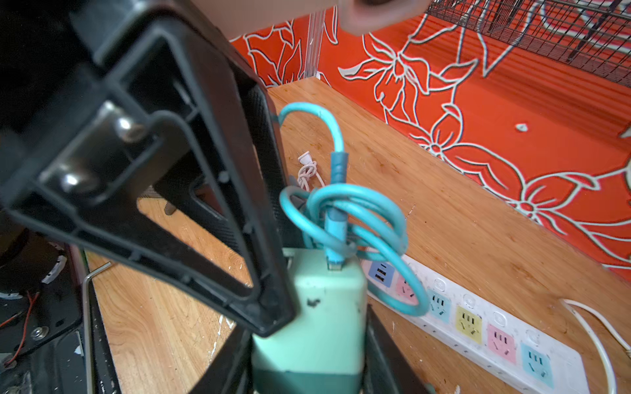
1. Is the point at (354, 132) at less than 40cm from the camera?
No
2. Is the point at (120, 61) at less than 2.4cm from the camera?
No
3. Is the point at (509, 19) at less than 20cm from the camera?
No
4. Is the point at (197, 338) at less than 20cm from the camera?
No
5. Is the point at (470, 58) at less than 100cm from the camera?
Yes
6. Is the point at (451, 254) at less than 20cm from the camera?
No
